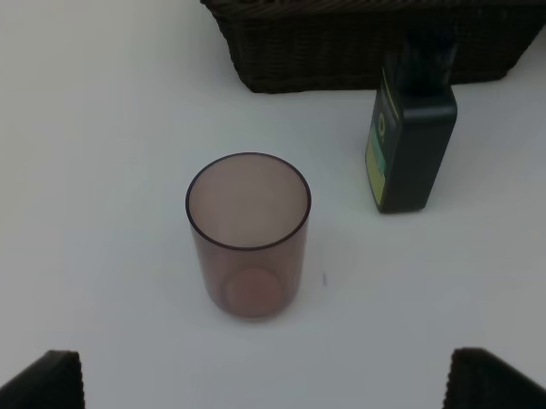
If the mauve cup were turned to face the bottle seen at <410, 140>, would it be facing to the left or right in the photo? Right.
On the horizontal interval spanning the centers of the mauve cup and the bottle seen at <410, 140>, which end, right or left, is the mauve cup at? Left.
